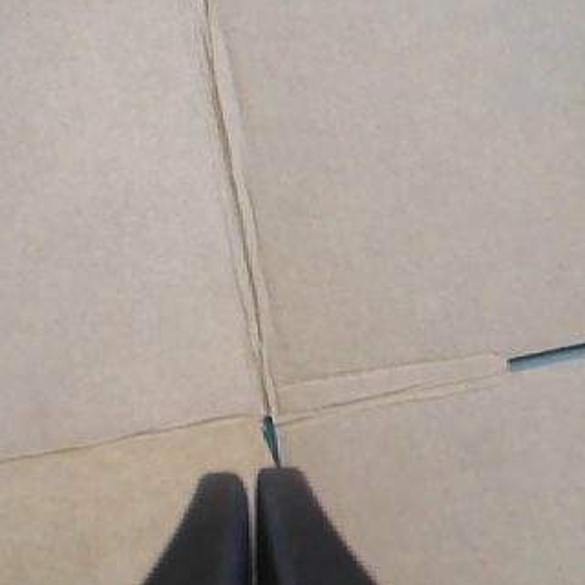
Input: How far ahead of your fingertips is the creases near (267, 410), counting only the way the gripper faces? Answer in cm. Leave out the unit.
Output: 8.8
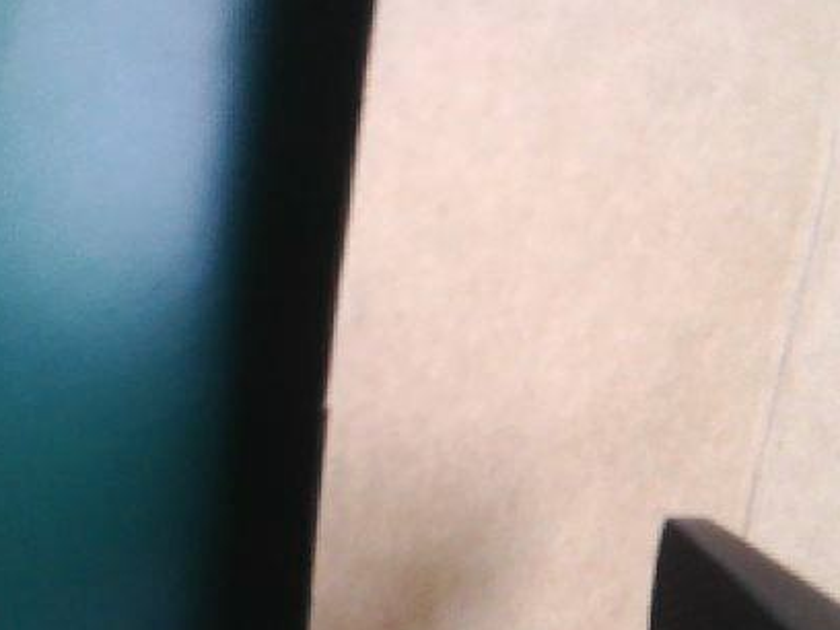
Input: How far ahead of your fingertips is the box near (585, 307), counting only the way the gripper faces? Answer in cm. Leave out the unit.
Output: 3.0
